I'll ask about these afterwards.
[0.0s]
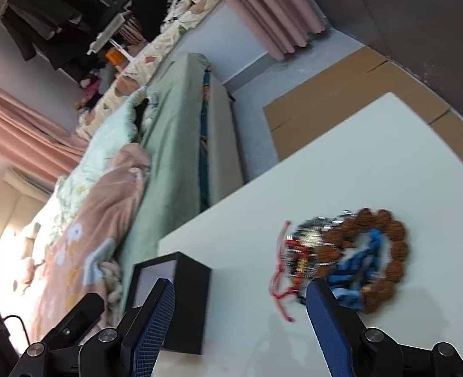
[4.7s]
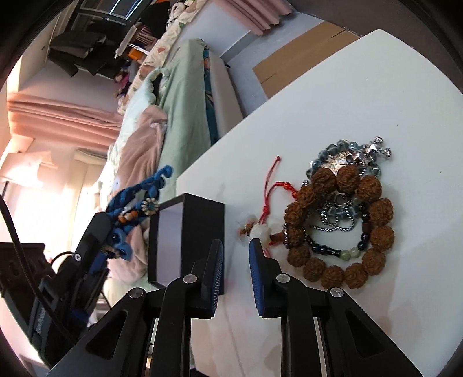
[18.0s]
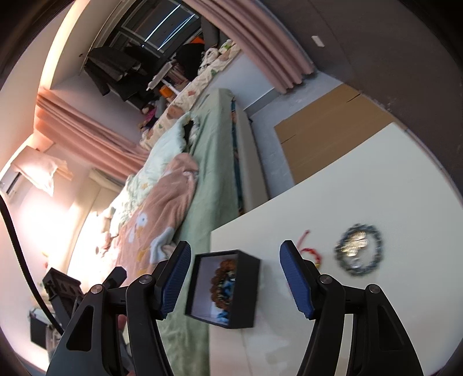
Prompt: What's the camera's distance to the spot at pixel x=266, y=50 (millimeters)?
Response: 1020 mm

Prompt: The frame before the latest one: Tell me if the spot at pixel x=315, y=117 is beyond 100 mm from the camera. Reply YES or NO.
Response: YES

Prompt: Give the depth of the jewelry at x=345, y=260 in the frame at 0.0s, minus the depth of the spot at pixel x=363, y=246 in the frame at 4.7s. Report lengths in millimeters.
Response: 91 mm

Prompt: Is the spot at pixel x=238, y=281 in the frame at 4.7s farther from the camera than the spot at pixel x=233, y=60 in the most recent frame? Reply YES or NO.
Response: NO

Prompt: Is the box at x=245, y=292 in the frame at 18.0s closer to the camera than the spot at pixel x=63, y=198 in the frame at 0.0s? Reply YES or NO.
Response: YES

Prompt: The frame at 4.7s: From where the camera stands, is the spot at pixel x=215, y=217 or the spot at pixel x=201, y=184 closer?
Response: The spot at pixel x=215, y=217

